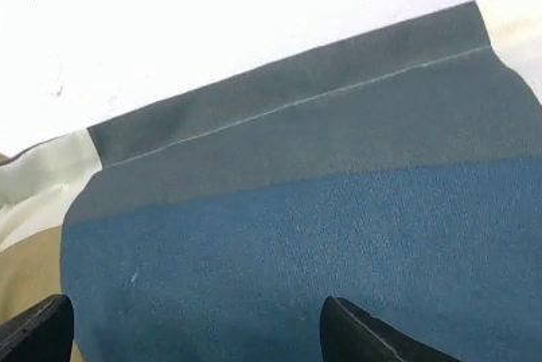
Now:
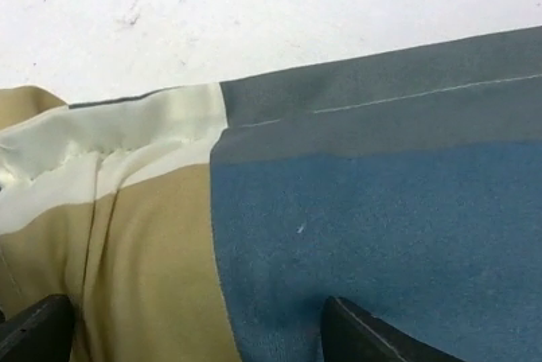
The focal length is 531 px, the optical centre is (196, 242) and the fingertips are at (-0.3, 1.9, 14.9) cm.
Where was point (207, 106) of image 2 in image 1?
[79, 152]
